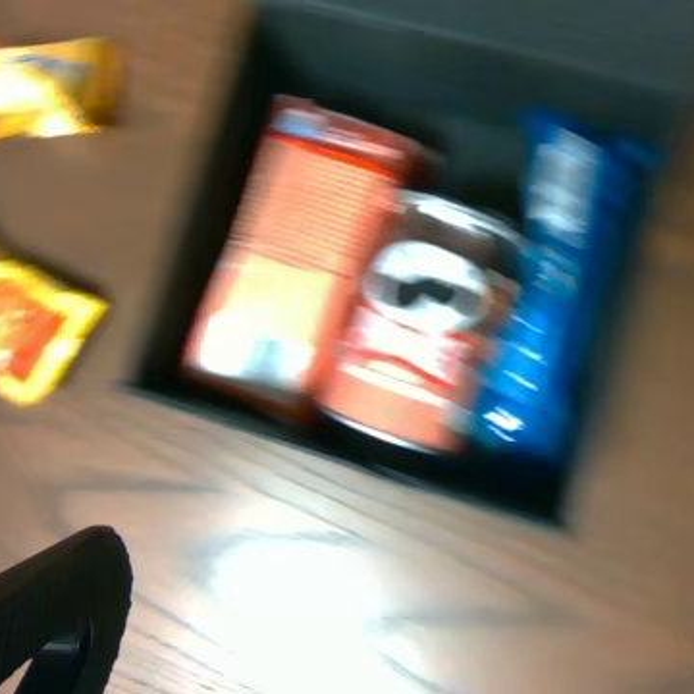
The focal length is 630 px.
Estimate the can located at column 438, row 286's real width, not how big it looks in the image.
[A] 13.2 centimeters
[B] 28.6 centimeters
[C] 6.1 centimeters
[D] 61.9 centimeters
C

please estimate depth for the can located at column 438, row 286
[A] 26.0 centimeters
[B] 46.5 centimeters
A

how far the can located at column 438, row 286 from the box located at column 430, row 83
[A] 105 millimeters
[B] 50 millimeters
A

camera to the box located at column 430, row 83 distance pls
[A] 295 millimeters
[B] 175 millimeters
A

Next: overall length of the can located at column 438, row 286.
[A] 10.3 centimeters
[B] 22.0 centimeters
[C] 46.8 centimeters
A

